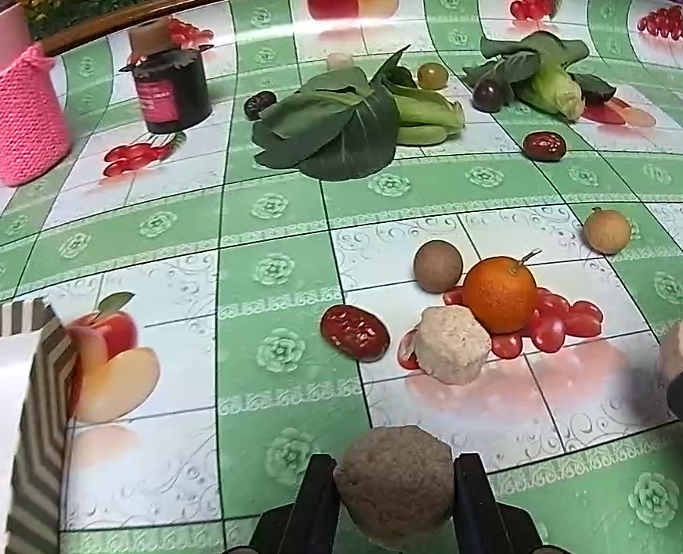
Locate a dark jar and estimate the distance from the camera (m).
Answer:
(175, 89), 0.335 m

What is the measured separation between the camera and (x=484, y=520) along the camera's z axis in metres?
0.08

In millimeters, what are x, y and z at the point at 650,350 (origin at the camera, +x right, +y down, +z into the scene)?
(137, 29, 182)

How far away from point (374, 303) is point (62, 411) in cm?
14.5

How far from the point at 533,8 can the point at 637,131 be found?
21.7 centimetres

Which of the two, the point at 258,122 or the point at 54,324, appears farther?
the point at 258,122

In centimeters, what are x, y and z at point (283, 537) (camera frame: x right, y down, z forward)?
(-1.2, 5.0, 8.3)

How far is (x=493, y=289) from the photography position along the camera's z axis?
179mm

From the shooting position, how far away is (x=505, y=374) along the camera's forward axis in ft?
0.59

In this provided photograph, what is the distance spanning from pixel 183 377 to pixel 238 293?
4.9 cm

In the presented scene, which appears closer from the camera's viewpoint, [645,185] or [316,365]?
[316,365]

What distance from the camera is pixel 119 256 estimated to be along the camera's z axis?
0.25 meters

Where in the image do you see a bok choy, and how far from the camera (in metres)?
[554, 89], 0.323 metres

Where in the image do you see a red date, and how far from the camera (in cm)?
(355,331), 18.5 cm

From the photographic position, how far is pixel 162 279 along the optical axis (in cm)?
23.6

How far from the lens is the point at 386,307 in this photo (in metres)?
0.21

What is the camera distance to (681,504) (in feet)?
0.43

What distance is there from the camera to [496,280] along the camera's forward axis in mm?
179

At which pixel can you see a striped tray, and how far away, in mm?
[41, 424], 152 mm

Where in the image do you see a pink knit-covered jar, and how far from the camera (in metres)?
(13, 104), 0.294 metres

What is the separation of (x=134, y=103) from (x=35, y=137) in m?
0.12
